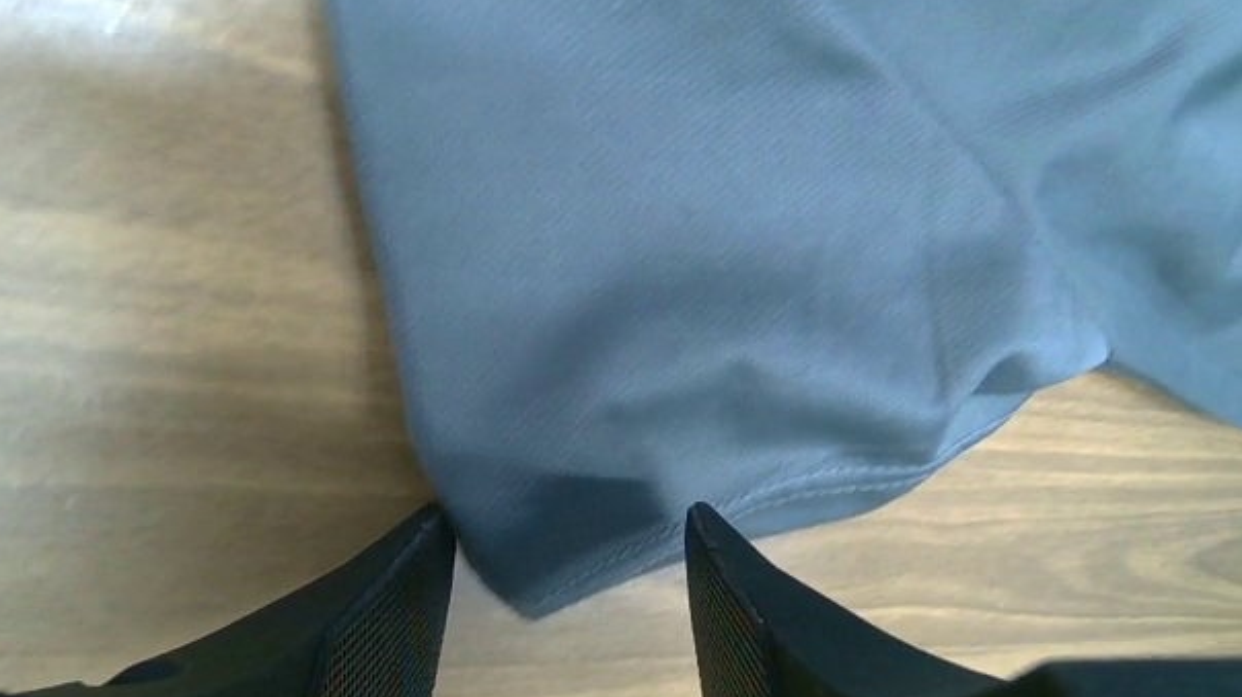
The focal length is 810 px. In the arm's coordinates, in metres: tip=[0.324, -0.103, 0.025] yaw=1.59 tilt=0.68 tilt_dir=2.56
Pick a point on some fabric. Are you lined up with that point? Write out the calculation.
Fabric: pixel (753, 204)
Spot straight below the gripper: (557, 516)
Offset right in the picture ≈ 0.041 m
Offset up in the picture ≈ 0.055 m
Picture right, in the arm's axes = (cos(yaw), sin(yaw)) = (cos(1.59), sin(1.59)) = (-0.019, 1.000)
Picture up, in the arm's axes = (-sin(yaw), cos(yaw)) = (-1.000, -0.019)
Move = offset right × picture right + offset up × picture up = 0.041 × (-0.019, 1.000) + 0.055 × (-1.000, -0.019) = (-0.056, 0.040) m
Goal = tip + move = (0.324, -0.103) + (-0.056, 0.040) = (0.268, -0.063) m
Distance to move = √((-0.056)² + 0.040²) = 0.069 m
Lined up (within 0.02 m)? 0.069 ≥ 0.02, so no
